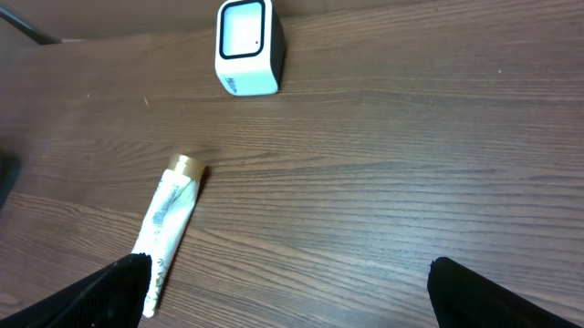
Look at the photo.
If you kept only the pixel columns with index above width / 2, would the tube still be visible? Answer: no
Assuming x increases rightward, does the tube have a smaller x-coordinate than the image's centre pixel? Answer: yes
